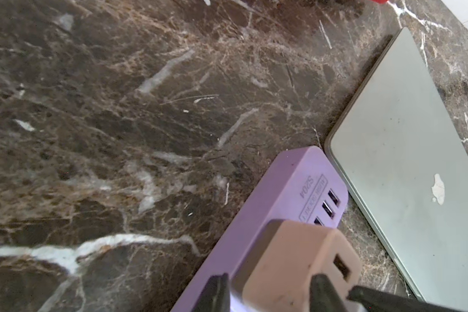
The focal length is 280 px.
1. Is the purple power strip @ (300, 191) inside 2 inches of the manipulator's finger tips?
Nope.
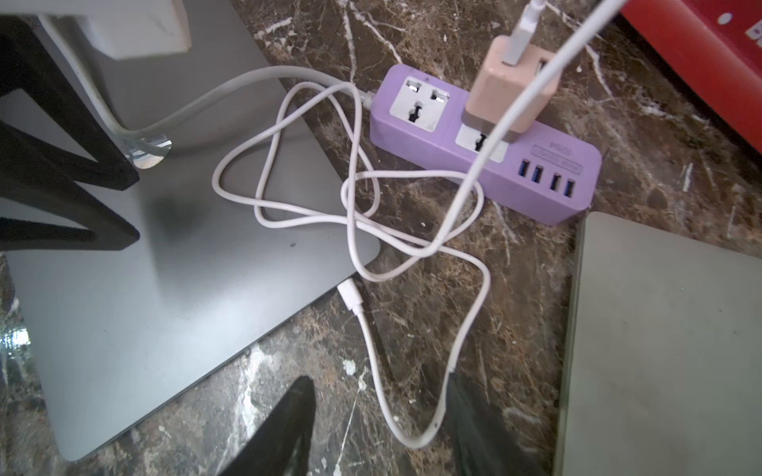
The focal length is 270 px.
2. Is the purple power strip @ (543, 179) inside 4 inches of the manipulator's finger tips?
Nope.
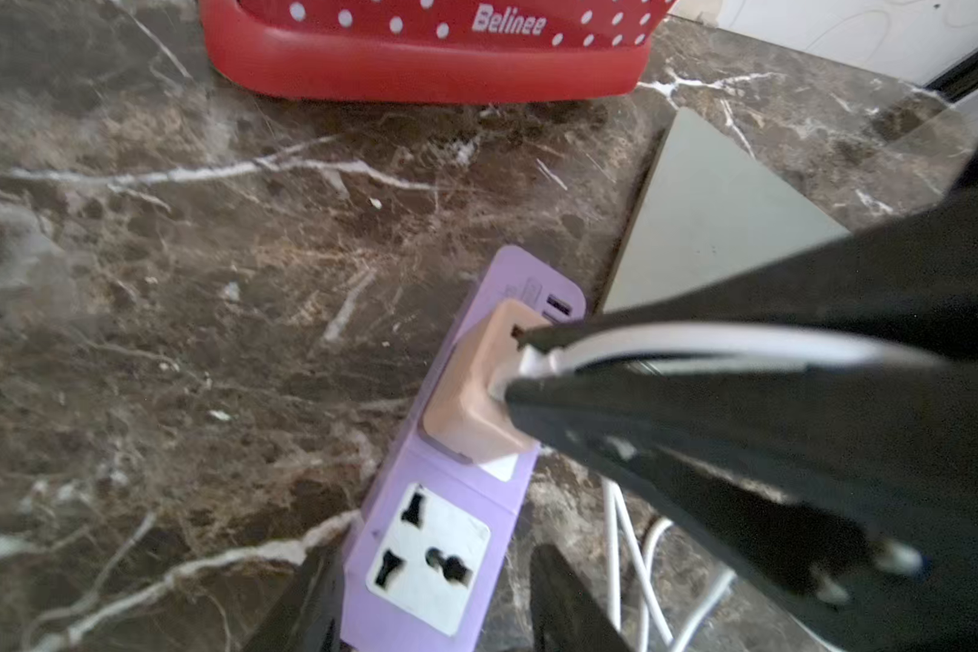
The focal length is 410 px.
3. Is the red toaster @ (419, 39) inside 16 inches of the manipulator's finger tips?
Yep.
